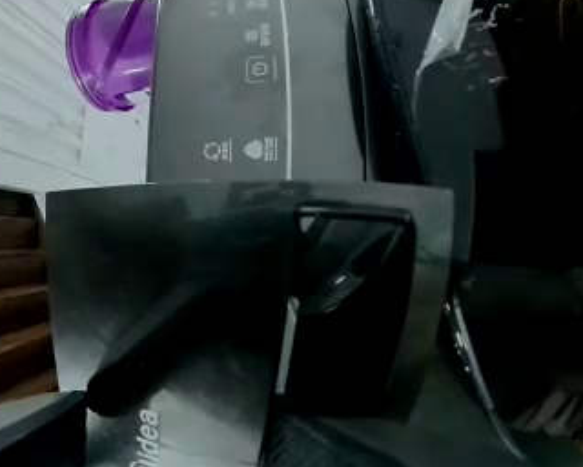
> Of the two, the point at (28,70) and the point at (310,165), which is closest to the camera?
the point at (310,165)
> Please report the distance between the lens and the point at (59,172).
approx. 1.557 metres
> Depth estimate for the point at (75,177), please.
approx. 1.746 metres
> Need depth of the point at (226,123) from the camera.
approx. 0.169 metres
